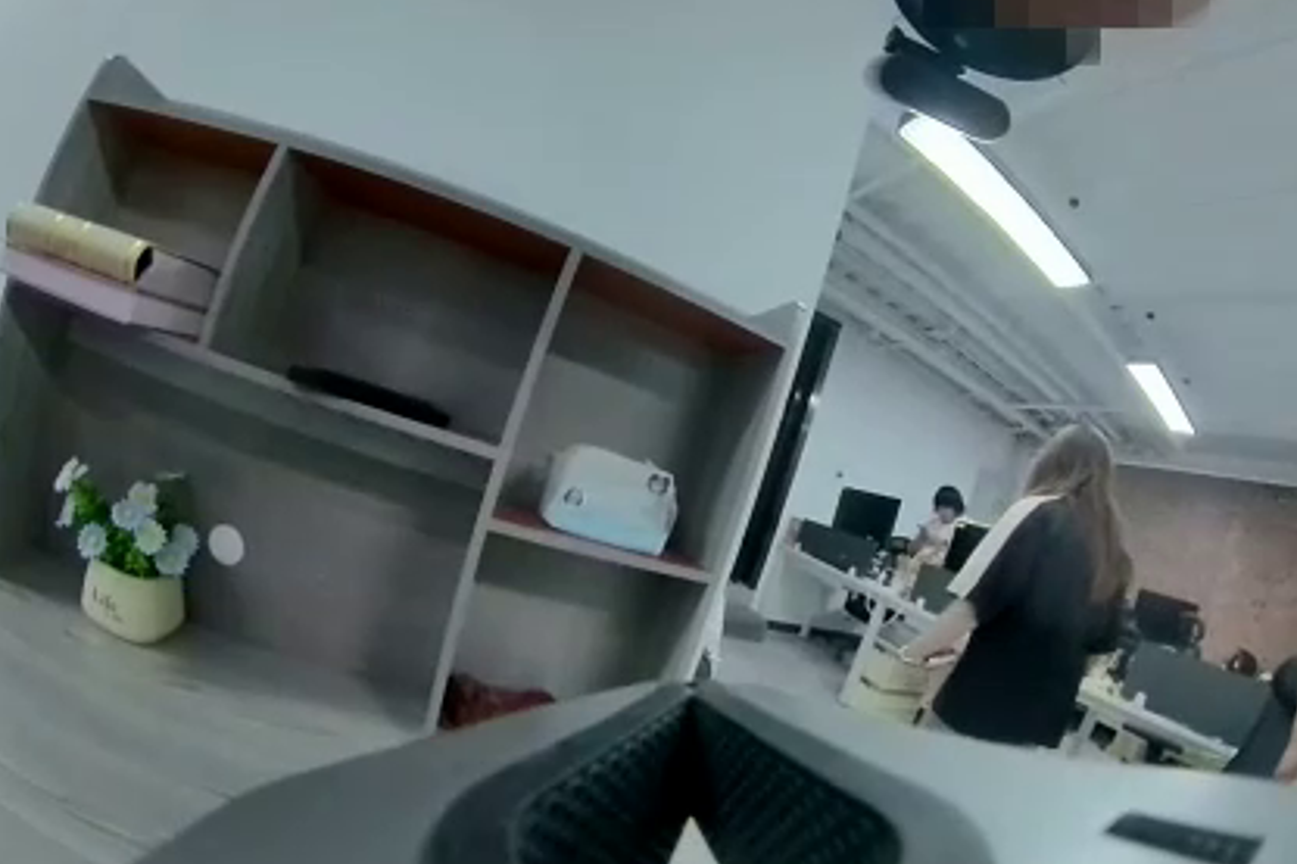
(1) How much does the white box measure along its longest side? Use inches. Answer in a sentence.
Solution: I make the white box about 5.5 inches.
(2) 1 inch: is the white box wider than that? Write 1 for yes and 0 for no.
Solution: 1
